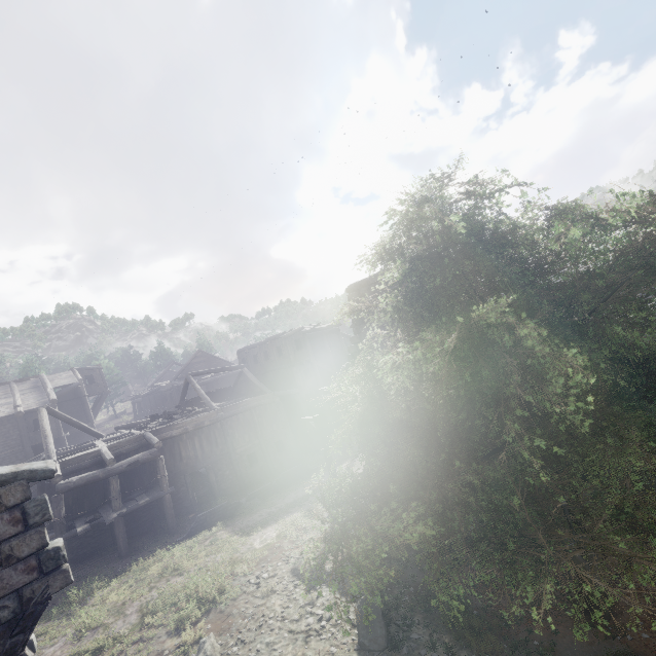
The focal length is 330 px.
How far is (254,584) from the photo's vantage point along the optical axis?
12120mm

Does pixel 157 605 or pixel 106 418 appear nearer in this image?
pixel 157 605

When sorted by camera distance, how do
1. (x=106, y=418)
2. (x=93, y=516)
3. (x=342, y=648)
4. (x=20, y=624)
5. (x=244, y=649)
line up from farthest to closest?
(x=106, y=418) > (x=93, y=516) > (x=244, y=649) > (x=342, y=648) > (x=20, y=624)

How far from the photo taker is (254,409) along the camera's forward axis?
82.2ft

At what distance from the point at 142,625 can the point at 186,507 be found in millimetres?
9959

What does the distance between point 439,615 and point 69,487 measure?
17.0m

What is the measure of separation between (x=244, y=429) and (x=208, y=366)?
20731mm

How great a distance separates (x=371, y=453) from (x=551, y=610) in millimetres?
9135

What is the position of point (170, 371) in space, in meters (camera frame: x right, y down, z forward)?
(-25.20, 7.15, 52.58)

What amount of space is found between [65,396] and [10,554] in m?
41.0

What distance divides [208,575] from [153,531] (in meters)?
7.70

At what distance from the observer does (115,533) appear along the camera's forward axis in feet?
54.4

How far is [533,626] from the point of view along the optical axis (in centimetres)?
829

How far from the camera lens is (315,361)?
3043cm

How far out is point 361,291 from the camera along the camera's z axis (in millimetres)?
15856

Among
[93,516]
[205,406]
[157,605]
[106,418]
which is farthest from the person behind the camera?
[106,418]

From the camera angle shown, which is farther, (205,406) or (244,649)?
(205,406)

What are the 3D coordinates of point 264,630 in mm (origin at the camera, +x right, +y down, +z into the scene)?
(-1888, 9097, 9824)

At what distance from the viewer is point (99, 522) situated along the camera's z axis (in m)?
16.2

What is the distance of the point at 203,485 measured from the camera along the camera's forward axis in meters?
24.8

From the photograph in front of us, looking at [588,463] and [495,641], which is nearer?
[588,463]

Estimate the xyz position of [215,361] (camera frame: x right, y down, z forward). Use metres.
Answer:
(-14.83, 4.54, 43.40)

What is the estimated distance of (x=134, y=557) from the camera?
610 inches
